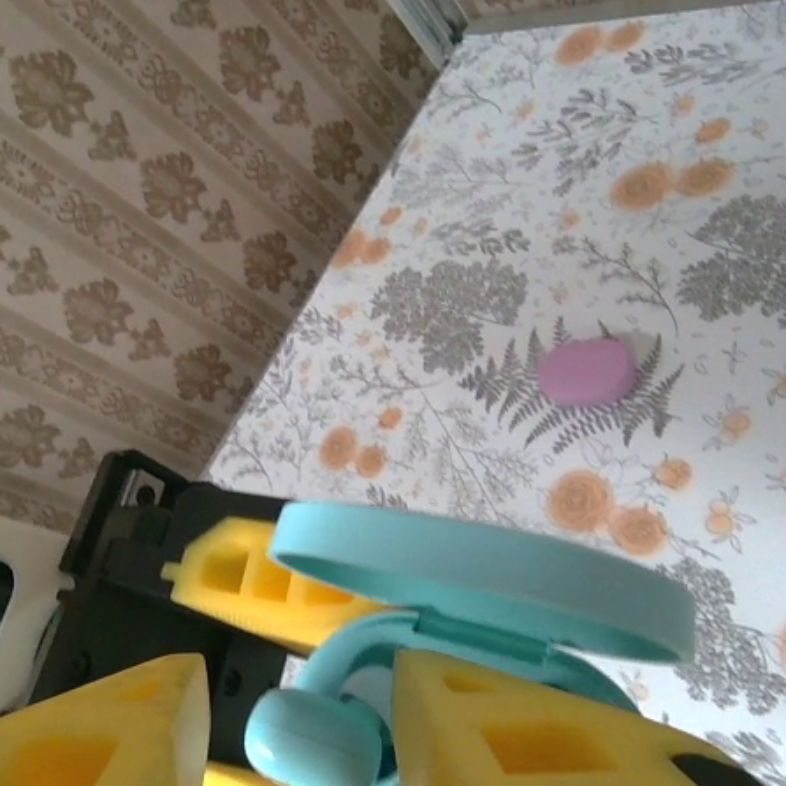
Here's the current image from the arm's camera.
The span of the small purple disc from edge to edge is six centimetres.
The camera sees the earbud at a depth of ten centimetres.
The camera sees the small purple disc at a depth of forty-four centimetres.
